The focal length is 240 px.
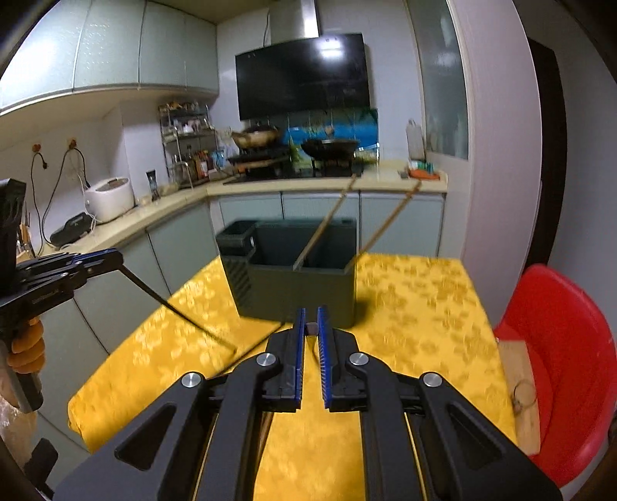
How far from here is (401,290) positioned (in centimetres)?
44.7

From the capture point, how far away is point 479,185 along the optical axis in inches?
23.52

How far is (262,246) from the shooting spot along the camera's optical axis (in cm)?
38.1

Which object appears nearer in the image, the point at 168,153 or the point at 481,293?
the point at 481,293

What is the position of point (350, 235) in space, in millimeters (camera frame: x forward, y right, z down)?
(337, 61, -29)

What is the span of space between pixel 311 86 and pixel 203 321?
1.376 m

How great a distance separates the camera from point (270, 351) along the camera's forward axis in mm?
87

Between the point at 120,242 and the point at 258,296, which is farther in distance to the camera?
the point at 120,242

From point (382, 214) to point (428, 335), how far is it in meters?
0.755

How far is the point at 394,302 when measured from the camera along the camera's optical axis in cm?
41.7

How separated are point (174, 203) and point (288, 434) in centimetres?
105.6

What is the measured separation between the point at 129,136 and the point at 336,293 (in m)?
1.429

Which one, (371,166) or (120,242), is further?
(371,166)

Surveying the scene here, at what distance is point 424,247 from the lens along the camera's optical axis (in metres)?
1.021

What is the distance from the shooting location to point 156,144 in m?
1.150

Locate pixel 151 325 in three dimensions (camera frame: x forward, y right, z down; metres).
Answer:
(0.397, -0.323, 0.144)

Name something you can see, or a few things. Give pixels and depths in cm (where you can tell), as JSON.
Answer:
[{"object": "red plastic chair", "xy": [559, 366]}, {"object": "rice cooker", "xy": [110, 199], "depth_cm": 83.4}]

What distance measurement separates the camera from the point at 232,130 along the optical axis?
1520 millimetres
